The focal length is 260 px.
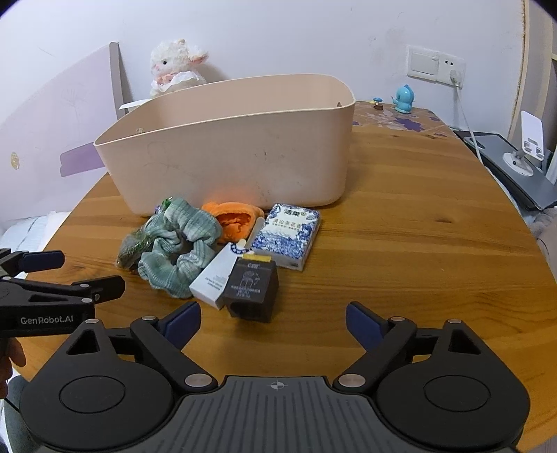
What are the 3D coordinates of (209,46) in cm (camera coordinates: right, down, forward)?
(-18.0, -52.3, 51.8)

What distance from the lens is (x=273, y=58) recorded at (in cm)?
53.9

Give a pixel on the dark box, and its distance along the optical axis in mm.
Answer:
[250,289], 187 mm

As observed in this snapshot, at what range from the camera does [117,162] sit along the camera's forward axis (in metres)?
0.235

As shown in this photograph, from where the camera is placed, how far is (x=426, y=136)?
429 millimetres

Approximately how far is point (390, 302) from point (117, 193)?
43.3cm

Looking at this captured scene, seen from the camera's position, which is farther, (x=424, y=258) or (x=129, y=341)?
(x=424, y=258)

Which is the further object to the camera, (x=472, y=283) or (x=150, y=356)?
(x=472, y=283)

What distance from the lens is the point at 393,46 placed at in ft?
1.524

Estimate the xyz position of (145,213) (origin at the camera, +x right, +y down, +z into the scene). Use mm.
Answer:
(-170, -41, 301)

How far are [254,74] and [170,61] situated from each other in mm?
224

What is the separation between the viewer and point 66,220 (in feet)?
1.153

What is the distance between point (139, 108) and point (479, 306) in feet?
1.665

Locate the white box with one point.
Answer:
(219, 279)

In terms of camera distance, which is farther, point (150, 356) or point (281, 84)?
point (281, 84)

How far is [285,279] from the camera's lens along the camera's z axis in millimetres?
230

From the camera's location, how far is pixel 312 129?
0.687ft

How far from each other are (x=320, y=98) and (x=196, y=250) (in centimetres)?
29.6

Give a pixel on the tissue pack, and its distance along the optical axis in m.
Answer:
(287, 235), 0.235 m

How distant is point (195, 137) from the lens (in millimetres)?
212

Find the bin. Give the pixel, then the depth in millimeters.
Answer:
(226, 153), 227 millimeters
